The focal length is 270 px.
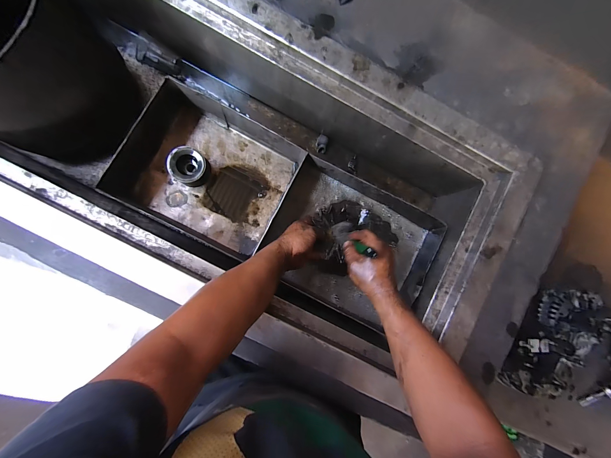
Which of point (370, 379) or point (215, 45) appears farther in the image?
point (215, 45)

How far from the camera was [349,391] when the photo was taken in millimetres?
478

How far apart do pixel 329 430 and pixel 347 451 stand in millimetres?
29

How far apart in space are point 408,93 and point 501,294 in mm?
409

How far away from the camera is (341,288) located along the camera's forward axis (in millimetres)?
648

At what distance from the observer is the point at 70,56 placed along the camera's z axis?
44.4 centimetres

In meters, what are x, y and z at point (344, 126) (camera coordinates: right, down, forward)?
(0.087, -0.227, 0.609)

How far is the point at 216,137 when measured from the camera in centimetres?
67.1

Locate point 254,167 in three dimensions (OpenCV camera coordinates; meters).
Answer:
(-0.124, -0.152, 0.676)

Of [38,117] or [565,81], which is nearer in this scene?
[38,117]

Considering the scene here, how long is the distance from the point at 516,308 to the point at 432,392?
0.864ft

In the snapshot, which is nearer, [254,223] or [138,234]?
[138,234]

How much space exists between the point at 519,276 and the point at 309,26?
1.952ft

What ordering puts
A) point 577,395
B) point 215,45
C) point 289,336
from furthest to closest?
1. point 577,395
2. point 215,45
3. point 289,336

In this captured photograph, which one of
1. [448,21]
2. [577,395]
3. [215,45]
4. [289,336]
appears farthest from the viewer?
[577,395]

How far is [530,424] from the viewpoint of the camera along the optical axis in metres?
0.630

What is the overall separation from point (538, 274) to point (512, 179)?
0.182 metres

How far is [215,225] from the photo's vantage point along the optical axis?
2.159 ft

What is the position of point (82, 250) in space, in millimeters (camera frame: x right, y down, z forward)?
(-551, 55, 681)

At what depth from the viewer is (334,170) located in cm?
60.2

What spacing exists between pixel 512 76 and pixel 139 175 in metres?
0.800

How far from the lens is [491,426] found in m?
0.324

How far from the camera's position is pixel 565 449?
640mm
